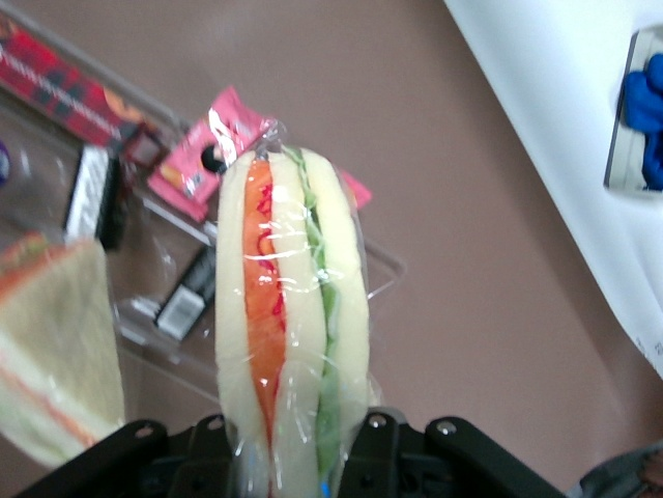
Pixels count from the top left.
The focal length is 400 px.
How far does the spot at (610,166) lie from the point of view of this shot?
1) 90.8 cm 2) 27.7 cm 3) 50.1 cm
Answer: 3) 50.1 cm
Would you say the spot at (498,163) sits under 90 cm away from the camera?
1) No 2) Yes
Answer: 2) Yes
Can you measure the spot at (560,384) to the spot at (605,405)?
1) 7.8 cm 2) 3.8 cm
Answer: 1) 7.8 cm
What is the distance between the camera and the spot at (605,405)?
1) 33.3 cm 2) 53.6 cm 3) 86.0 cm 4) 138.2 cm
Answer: 2) 53.6 cm
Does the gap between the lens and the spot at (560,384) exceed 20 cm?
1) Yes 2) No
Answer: 1) Yes
